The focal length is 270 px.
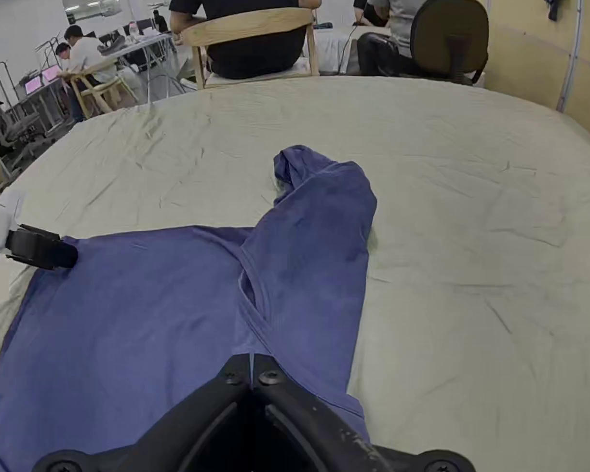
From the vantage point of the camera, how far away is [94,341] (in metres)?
0.22

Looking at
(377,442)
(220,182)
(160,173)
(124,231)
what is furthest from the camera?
(160,173)

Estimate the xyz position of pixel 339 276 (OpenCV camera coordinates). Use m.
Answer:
(0.040, 0.036, 0.245)

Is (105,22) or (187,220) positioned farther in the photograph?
(105,22)

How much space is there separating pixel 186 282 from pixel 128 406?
14.0 cm

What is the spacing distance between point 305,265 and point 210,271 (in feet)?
0.33

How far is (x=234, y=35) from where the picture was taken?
2.527ft

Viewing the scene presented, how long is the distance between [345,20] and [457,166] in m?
6.17

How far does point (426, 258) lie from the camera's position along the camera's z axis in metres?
0.27

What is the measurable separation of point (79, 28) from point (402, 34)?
128.29 inches

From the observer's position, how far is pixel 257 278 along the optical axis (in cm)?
25.0

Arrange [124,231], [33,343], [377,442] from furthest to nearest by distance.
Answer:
[124,231], [33,343], [377,442]

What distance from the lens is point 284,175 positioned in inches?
13.86

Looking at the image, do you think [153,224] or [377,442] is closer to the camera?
[377,442]

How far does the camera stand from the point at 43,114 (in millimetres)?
2604

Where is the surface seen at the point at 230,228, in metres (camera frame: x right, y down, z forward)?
(-0.075, -0.009, 0.313)

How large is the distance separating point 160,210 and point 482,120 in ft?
2.28

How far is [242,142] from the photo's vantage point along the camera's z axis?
476 mm

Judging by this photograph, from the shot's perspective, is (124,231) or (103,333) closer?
(103,333)

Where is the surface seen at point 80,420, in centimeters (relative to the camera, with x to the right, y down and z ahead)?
(-19.5, 17.7, 16.2)

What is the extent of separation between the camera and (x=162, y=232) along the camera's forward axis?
323mm

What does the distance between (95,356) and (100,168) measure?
45.7cm

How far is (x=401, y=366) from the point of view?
0.20 m
